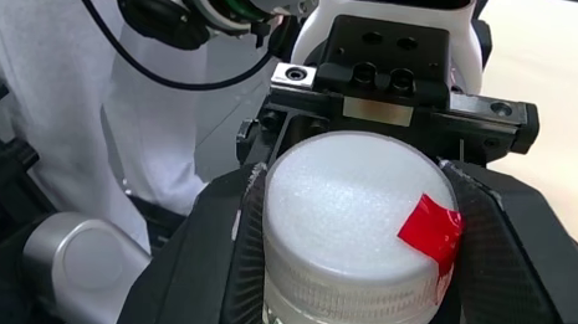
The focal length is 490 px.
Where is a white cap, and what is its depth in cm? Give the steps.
Location: (349, 286)
Edge pixels: (263, 226), (426, 256)
Apparent size = √((426 - 263)² + (256 - 226)²) = 166 px
Physical size ≈ 2.9 cm
Distance from the camera = focal length × physical size / apparent size = 490 × 2.9 / 166 = 8.6 cm
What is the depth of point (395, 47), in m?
0.136
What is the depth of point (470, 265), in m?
0.083
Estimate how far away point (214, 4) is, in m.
0.312
